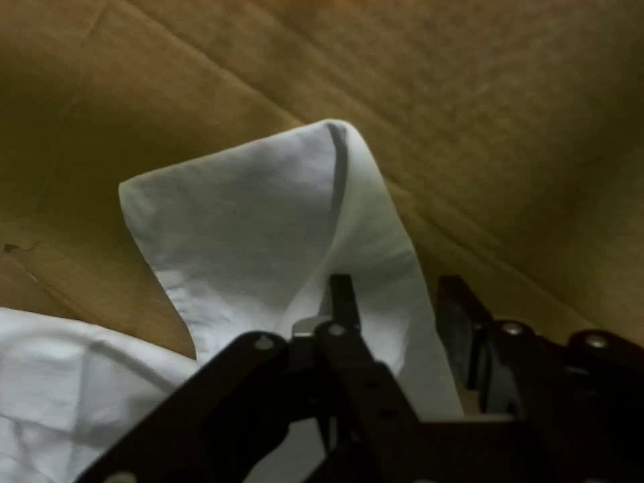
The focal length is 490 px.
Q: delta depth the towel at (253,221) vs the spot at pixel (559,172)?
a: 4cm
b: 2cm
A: a
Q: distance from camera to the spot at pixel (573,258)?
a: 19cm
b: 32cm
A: a
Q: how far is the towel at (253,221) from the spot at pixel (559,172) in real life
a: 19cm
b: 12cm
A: b
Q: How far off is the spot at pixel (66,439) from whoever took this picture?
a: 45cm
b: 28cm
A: b
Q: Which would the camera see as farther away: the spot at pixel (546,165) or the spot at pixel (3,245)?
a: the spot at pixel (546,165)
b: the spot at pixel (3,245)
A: b
